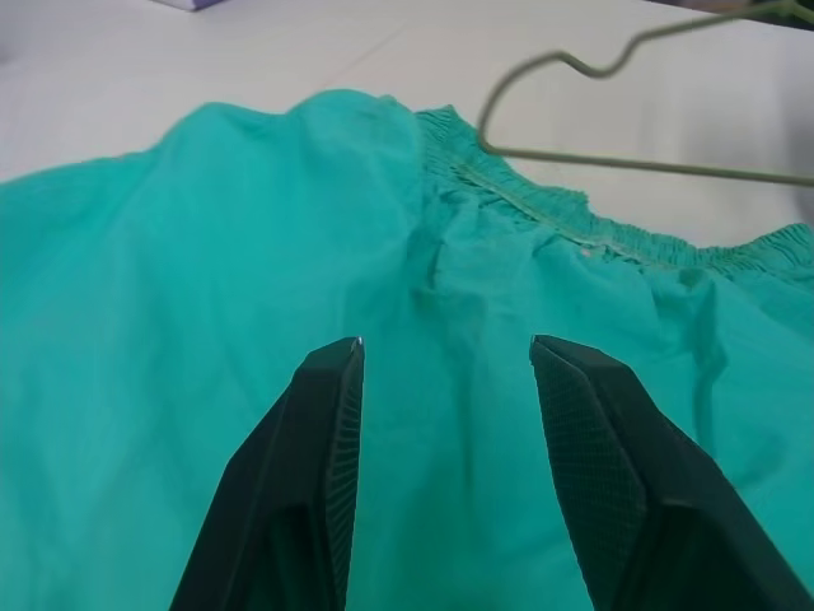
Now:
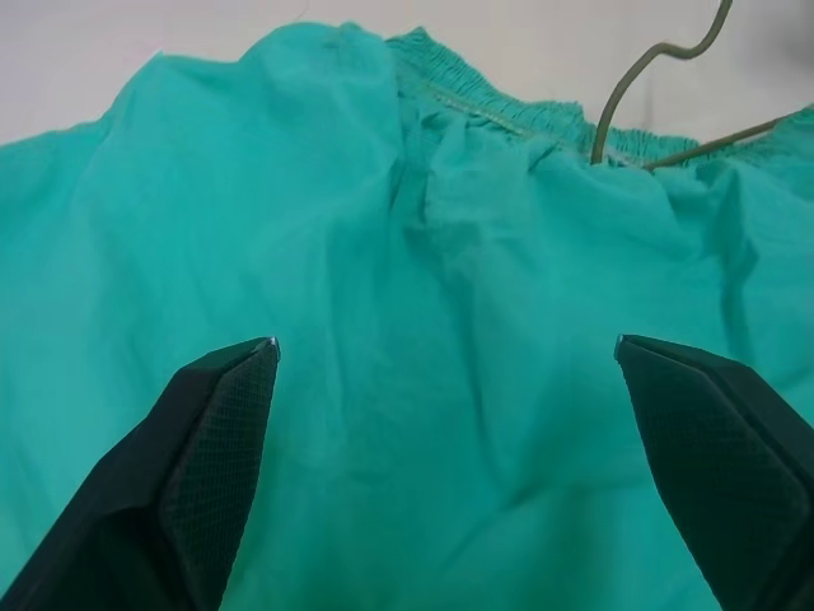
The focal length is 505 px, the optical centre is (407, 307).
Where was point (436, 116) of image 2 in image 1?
[454, 193]
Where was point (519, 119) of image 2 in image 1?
[529, 200]
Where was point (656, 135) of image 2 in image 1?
[649, 232]
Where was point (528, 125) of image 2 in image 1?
[537, 207]
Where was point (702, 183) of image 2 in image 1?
[683, 287]
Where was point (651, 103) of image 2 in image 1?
[649, 202]
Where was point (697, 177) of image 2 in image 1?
[679, 280]
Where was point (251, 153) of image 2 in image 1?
[283, 202]
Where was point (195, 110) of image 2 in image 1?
[237, 155]
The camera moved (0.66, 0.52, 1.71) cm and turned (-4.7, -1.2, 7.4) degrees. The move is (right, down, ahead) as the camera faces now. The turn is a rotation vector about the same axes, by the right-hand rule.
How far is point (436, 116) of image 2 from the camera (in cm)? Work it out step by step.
Match in image 1: (454, 193)
Lens distortion: small
Without the rotation = (454, 193) rotated by (4.7, 1.2, -7.4) degrees = (448, 142)
Parallax in y = 142 - 116 = 26 px
Pixels from centre = 142 - 307 = -165 px
Depth = (focal length × move down - pixels from centre × move ahead) / parallax = (505 × 0.52 - (-165) × 1.71) / 26 = (262.6 - (-282.15)) / 26 = 544.75 / 26 = 21.0 cm
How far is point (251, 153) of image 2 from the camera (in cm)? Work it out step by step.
Match in image 1: (283, 202)
Lens distortion: small
Without the rotation = (283, 202) rotated by (4.7, 1.2, -7.4) degrees = (277, 175)
Parallax in x = 277 - 251 = 26 px
Pixels from centre = 277 - 407 = -130 px
Depth = (focal length × move right - pixels from centre × move ahead) / parallax = (505 × 0.66 - (-130) × 1.71) / 26 = (333.3 - (-222.3)) / 26 = 555.6 / 26 = 21.4 cm
